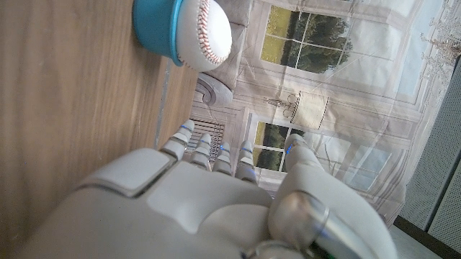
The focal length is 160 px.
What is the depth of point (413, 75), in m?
0.54
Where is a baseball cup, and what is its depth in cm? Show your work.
Location: (189, 32)
Endpoints: (135, 36), (231, 36)
Span in the image = 231 - 135 = 96 px
True span ~ 10.3 cm
Depth = focal length * true span / span in the image = 160 * 10.3 / 96 = 17.2 cm
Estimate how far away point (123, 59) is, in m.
0.16
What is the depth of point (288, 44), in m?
0.53
